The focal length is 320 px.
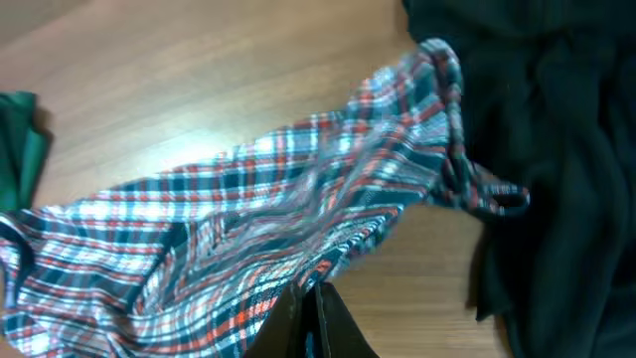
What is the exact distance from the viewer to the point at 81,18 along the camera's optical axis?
532mm

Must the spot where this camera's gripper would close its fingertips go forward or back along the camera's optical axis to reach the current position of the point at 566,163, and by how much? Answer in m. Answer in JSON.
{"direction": "forward", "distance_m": 0.134}

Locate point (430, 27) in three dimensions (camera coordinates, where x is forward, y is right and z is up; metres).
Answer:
(0.306, 0.111, 0.144)

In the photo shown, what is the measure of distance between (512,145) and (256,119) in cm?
27.1

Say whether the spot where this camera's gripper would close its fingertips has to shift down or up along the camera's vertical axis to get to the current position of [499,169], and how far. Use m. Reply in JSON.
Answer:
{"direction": "up", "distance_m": 0.042}

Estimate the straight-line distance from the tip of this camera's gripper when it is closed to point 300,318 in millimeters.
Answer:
25

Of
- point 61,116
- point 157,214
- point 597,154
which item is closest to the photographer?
point 597,154

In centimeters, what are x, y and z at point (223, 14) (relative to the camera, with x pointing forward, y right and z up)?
(42.7, -12.2, 21.8)

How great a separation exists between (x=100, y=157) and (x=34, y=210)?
14.1 cm

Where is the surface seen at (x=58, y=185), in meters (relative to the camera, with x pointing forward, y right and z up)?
(0.514, -0.413, -0.012)

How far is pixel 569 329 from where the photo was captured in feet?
0.769

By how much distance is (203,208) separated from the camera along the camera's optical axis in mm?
402

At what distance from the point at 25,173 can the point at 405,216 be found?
59.7 centimetres

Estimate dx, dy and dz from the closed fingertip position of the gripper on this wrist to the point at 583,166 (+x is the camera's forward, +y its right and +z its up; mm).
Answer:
(127, 187, 43)

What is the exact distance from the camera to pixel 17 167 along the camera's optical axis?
51.7 centimetres

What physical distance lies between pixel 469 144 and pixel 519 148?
0.042 metres

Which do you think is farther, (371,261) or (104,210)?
(104,210)

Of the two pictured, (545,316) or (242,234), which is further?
(242,234)

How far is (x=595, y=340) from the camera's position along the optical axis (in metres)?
0.234

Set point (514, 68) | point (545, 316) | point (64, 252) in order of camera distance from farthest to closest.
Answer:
point (64, 252) > point (514, 68) > point (545, 316)

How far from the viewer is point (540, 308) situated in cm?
24.2

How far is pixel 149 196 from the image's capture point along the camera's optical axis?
43.2cm

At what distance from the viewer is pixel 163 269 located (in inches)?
16.31

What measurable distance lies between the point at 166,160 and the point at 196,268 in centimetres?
15.6

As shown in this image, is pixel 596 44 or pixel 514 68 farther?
pixel 514 68

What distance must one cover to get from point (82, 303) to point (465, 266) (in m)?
0.499

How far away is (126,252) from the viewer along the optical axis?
44.2 centimetres
